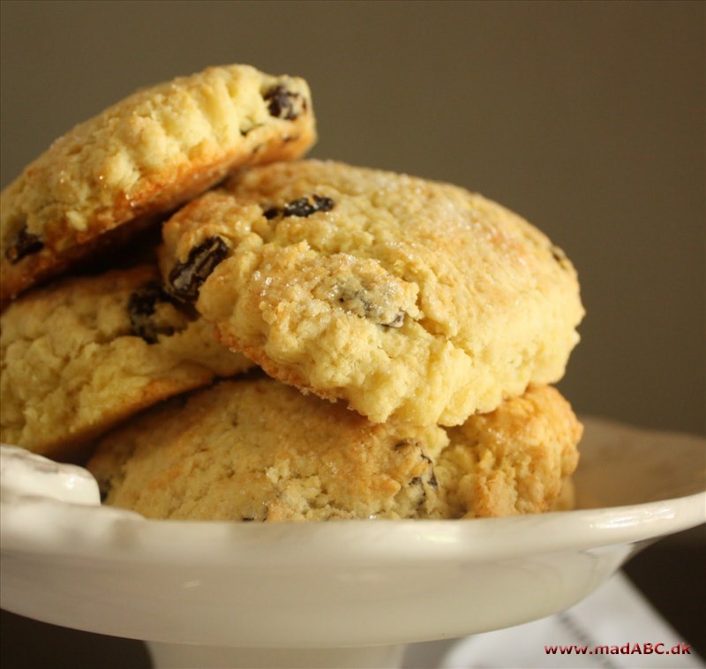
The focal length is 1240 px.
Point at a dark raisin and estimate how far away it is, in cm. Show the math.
Pixel: (301, 207)
Edge pixels: (262, 214), (334, 201)
Apparent size = √((334 − 262)² + (214 − 201)²) = 73 px
Real size ≈ 1.1 cm
Depth = focal length × real size / apparent size = 1240 × 1.1 / 73 = 18.7 cm
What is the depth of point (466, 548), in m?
0.14
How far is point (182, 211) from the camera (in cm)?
18.8
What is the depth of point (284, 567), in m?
0.13
